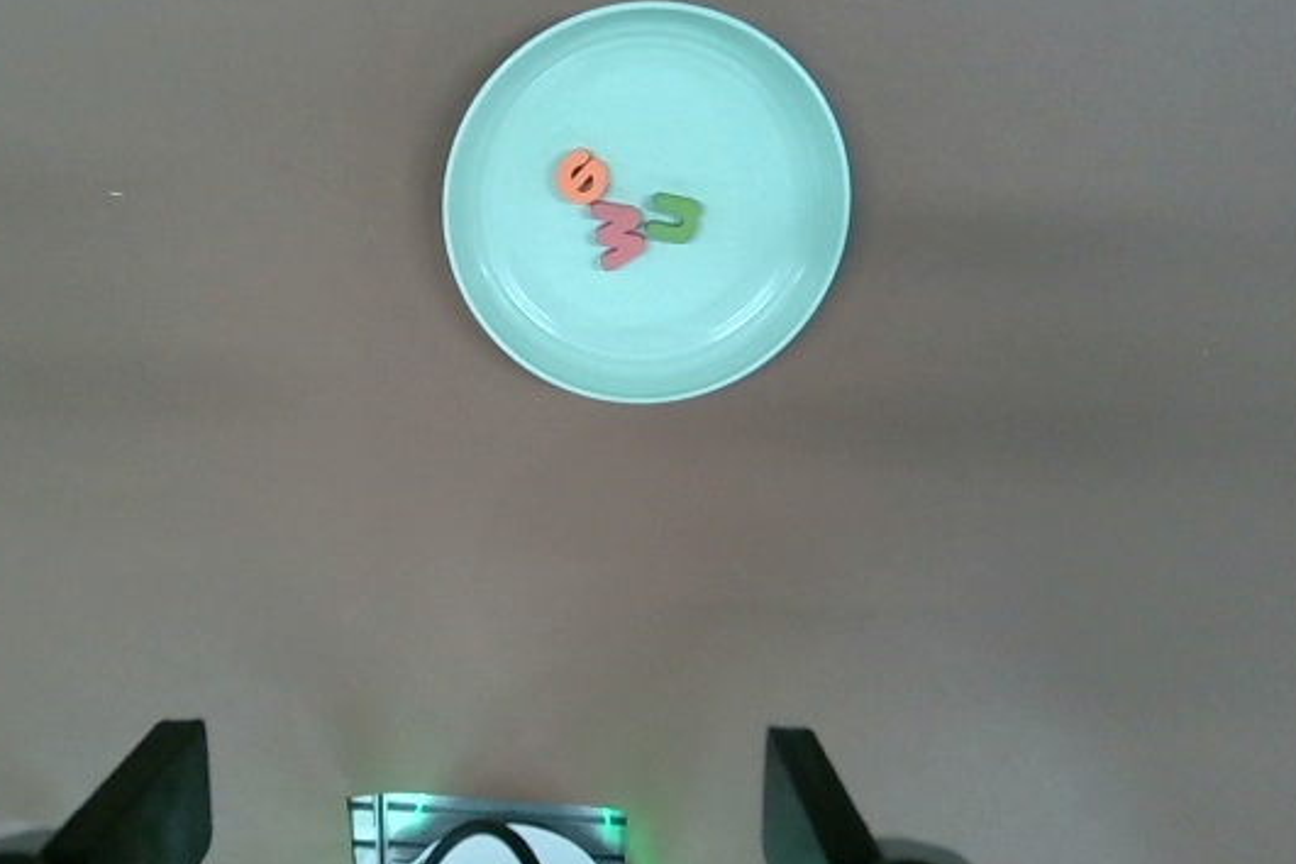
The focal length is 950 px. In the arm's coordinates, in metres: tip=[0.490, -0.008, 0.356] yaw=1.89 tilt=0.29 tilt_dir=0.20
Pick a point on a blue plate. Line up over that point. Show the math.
Blue plate: at (684, 96)
Where the gripper would land: (552, 249)
Gap right in the image ≈ 0.065 m
Gap up in the image ≈ 0.076 m
Image right, in the arm's axes = (cos(yaw), sin(yaw)) = (cos(1.89), sin(1.89)) = (-0.314, 0.949)
Image up, in the arm's axes = (-sin(yaw), cos(yaw)) = (-0.949, -0.314)
Move = gap right · image right + gap up · image up = 0.065 · (-0.314, 0.949) + 0.076 · (-0.949, -0.314) = (-0.093, 0.038) m
Goal = tip + move = (0.490, -0.008) + (-0.093, 0.038) = (0.397, 0.030) m
Length of the move = √((-0.093)² + 0.038²) = 0.100 m
Already lined up (within 0.02 m)? 0.100 ≥ 0.02, so no
